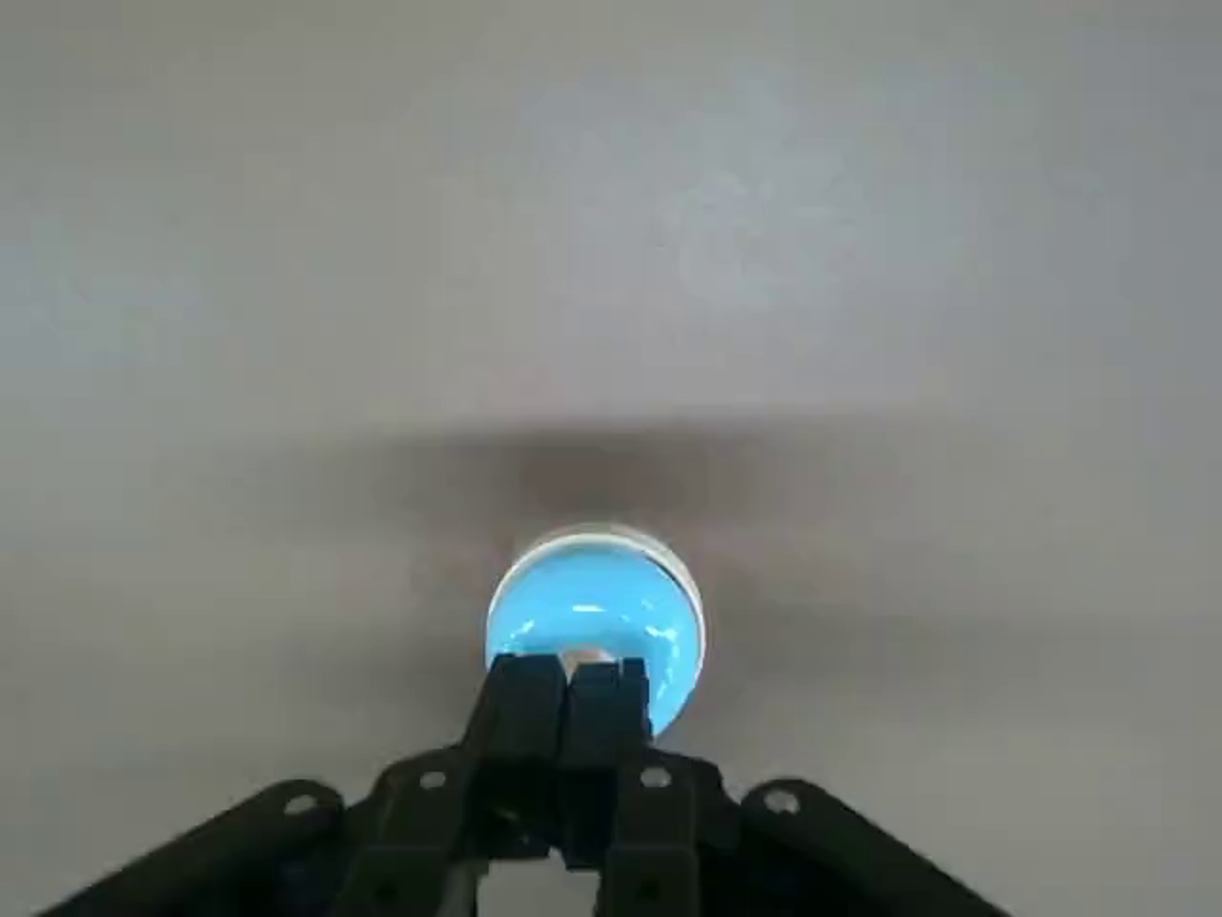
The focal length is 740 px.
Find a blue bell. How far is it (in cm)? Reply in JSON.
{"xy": [594, 612], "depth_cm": 18.8}
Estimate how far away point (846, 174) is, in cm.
19.5
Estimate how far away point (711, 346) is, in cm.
20.3
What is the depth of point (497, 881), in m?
0.233
